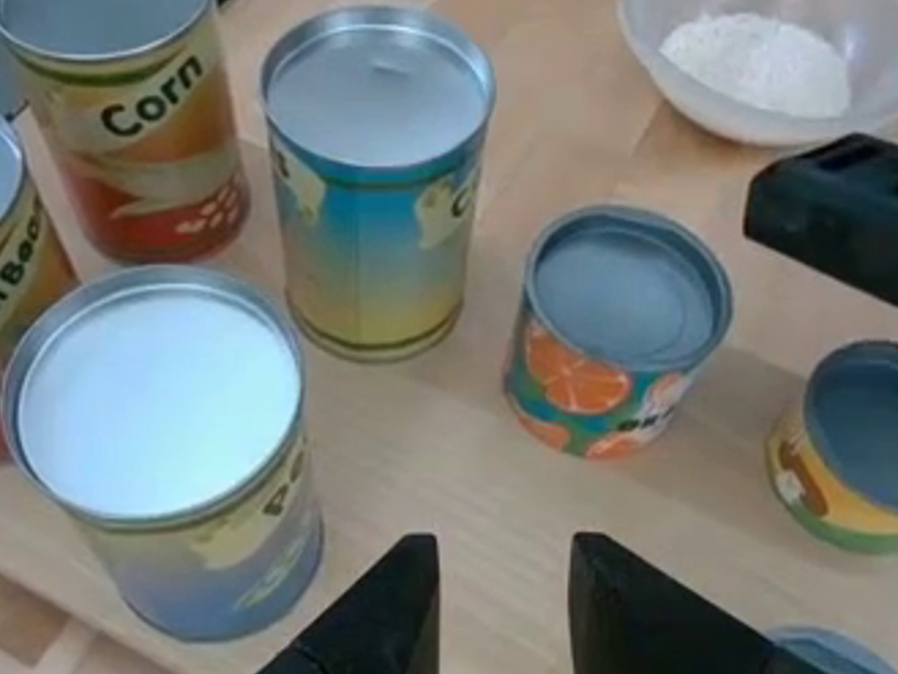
[request] I'd like to know the width of the teal-labelled can at (623, 306). Answer in inches. Just the number.
[reply] 2.3
[request] I need to know which is nearer the camera, the white-topped can at (151, 416) or the teal-labelled can at (623, 306).
[reply] white-topped can
[request] I'm wondering how far the teal-labelled can at (623, 306) is from the white-topped can at (151, 416). Answer in inches. Just the number.
[reply] 6.1
[request] Figure out the length of the teal-labelled can at (623, 306). Answer in inches. Just the number.
[reply] 3.4
